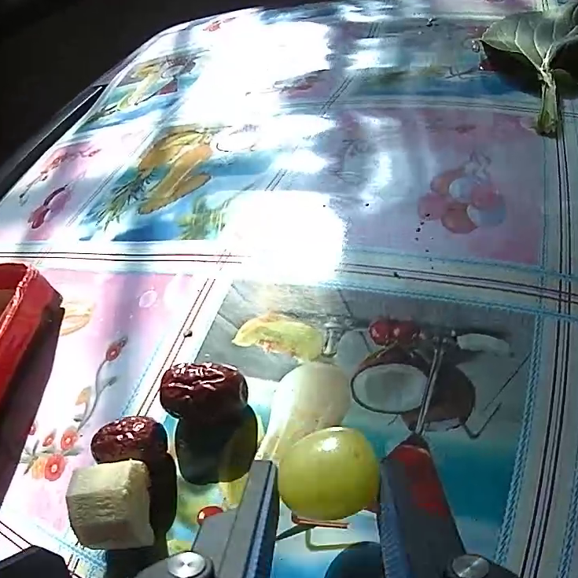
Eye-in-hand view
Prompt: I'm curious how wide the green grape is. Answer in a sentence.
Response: It's about 0.024 m across.

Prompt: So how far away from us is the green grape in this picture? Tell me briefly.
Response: 0.110 m.

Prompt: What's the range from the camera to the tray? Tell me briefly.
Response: 0.192 m.

